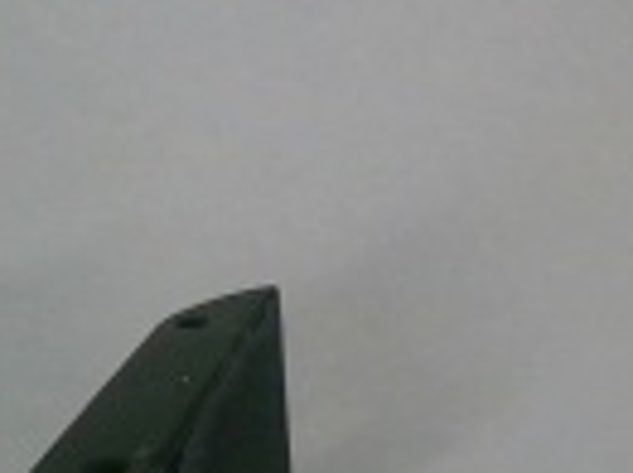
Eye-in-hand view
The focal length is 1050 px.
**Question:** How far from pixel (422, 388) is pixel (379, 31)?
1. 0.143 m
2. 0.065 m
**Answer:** 2

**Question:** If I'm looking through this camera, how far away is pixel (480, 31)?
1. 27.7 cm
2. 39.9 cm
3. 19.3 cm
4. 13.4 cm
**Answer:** 3

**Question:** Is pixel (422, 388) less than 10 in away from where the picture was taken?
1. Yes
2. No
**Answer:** 1

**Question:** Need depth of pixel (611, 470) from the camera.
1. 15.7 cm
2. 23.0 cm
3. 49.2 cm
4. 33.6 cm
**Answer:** 1

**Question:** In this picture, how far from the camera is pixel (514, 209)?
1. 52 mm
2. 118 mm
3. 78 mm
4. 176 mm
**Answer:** 4

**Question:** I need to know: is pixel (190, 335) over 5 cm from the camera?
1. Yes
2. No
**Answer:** 1

